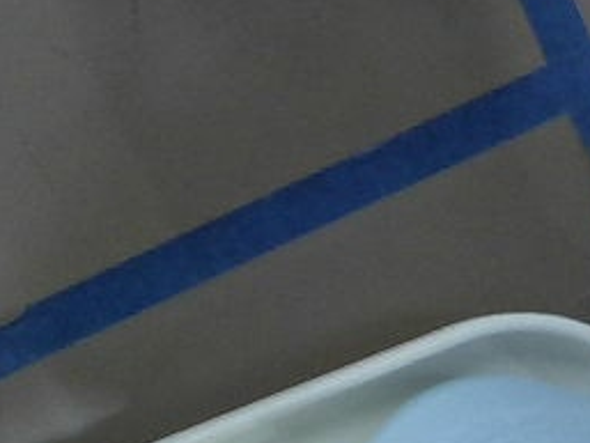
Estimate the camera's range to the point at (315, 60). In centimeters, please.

20.0 centimeters, roughly.

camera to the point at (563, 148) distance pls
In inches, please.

It's 8.2 inches away.

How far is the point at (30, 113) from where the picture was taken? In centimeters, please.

About 19.5 centimeters.

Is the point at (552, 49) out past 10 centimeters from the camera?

yes

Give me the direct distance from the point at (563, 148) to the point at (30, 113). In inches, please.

I'd say 4.0 inches.

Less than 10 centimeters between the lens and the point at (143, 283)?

no

